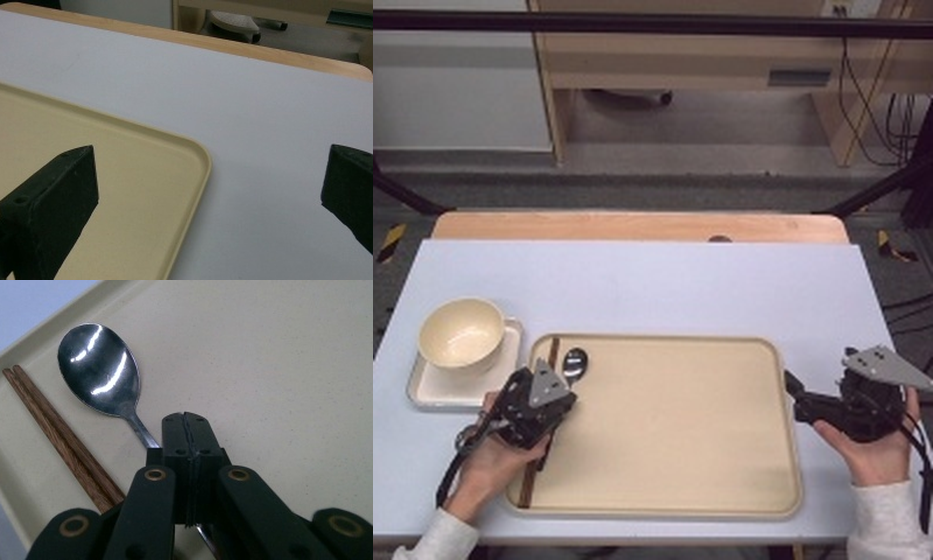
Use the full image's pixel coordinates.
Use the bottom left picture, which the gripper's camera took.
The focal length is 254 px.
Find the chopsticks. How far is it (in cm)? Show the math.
Pixel: (62, 439)
Edges: (52, 443), (70, 428)
Size in pixels = sqrt((70 - 52)^2 + (443 - 428)^2) = 23 px
Physical size ≈ 1.1 cm
Depth = focal length * physical size / size in pixels = 254 * 1.1 / 23 = 12.1 cm
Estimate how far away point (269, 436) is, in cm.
11.1
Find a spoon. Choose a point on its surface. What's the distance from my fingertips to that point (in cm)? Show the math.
Where the fingertips would meet: at (178, 436), depth ≈ 11.4 cm
Spoon: at (99, 370), depth ≈ 11.0 cm
Ahead = object depth - fingertip depth = 11.0 - 11.4 = -0.4 cm
Right of the fingertips ≈ -3.4 cm
Down from the fingertips ≈ -2.9 cm
Straight-line distance = sqrt(ahead^2 + right^2 + down^2) = sqrt((-0.4)^2 + (-3.4)^2 + (-2.9)^2) = 4.5 cm
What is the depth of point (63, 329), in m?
0.160
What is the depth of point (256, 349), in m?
0.132
